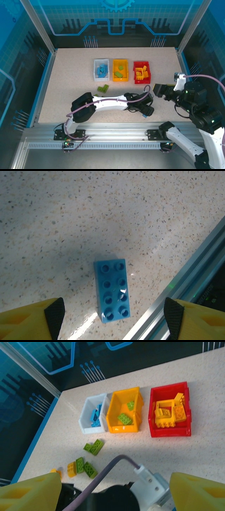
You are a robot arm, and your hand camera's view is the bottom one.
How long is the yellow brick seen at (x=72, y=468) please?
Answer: 5.8 cm
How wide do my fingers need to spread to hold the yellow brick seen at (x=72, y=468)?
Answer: 3.8 cm
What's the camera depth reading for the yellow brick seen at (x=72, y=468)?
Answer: 56.2 cm
